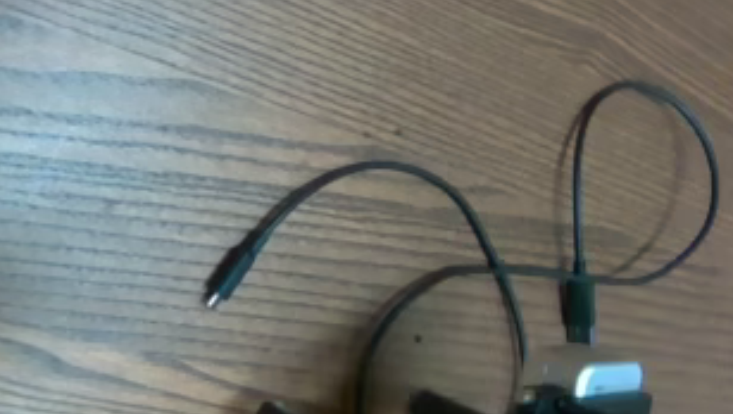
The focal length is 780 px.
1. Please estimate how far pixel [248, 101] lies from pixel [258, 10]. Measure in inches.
1.6 inches
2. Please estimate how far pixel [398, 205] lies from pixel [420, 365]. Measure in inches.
3.3 inches
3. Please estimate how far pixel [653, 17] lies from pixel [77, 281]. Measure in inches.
14.3 inches
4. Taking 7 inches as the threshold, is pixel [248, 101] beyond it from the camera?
yes
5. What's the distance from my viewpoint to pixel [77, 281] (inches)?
12.0 inches
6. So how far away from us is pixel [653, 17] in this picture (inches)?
19.3 inches
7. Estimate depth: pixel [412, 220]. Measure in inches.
15.8 inches
